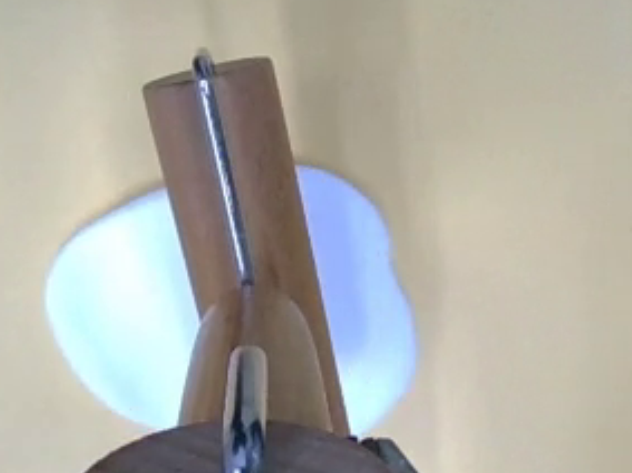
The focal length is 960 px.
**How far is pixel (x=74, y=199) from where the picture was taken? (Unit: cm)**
About 28.8 centimeters from the camera.

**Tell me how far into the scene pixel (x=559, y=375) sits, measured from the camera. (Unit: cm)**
29.5 centimeters.

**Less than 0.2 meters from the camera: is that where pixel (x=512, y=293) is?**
no

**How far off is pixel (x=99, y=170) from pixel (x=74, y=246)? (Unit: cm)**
Just about 2.4 centimeters.

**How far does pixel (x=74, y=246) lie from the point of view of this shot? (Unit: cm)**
Approximately 28.4 centimeters.

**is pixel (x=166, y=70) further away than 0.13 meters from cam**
yes

